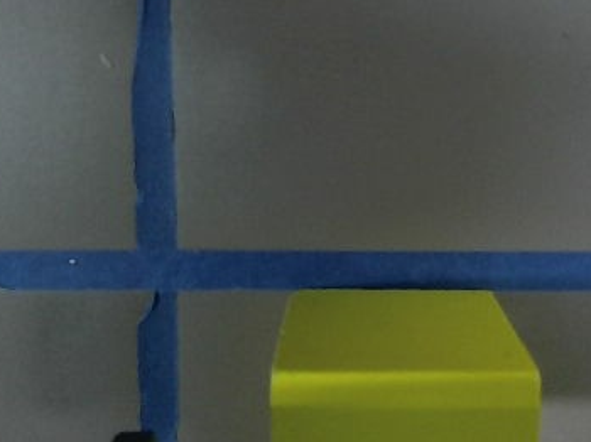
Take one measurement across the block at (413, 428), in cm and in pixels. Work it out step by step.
Real size ≈ 4.8 cm
Endpoints: (272, 428), (537, 428)
Size in pixels = 537 - 272 = 265 px
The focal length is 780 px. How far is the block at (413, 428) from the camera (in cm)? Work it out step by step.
Distance = focal length * real size / size in pixels = 780 * 4.8 / 265 = 14.1 cm
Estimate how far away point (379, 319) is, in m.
0.168
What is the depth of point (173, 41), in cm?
18.3
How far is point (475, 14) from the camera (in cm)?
18.2
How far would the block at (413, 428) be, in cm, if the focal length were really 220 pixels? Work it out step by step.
Distance = focal length * real size / size in pixels = 220 * 4.8 / 265 = 4.0 cm
